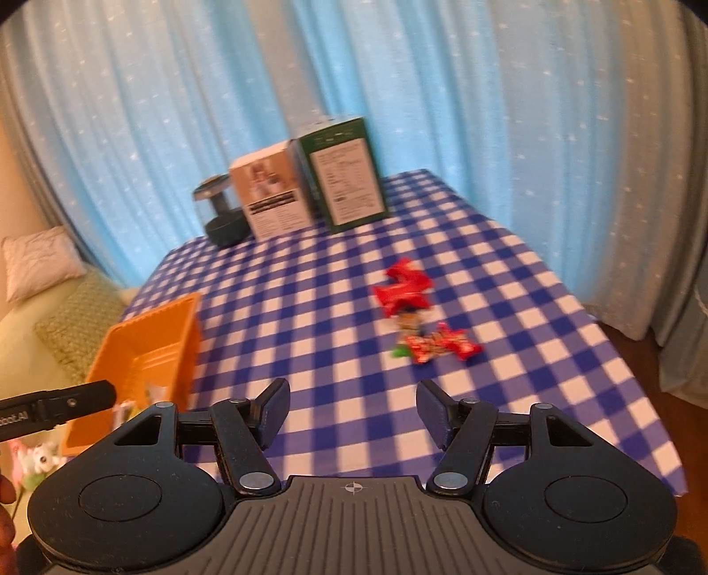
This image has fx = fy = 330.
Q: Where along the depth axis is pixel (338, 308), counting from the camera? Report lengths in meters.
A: about 0.464 m
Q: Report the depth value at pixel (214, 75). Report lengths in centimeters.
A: about 72.3 cm
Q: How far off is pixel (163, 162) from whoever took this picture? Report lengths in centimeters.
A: about 94.6 cm
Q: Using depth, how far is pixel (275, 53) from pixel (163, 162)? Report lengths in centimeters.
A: about 58.7 cm
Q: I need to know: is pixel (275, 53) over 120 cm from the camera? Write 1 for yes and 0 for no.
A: 0
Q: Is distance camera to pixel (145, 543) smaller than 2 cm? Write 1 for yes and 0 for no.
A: 0
